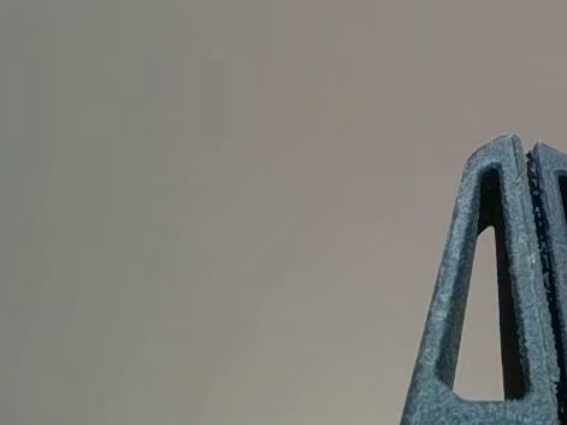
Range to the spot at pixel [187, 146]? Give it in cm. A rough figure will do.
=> Depth: 60 cm.
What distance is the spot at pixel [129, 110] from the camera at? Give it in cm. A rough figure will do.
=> Looks like 60 cm.
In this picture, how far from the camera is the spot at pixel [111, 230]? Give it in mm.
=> 673 mm.
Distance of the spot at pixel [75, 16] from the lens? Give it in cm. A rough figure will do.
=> Maybe 56 cm.
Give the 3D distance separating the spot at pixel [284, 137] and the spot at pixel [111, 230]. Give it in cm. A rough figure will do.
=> approx 18 cm
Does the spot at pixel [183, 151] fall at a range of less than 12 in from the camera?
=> No
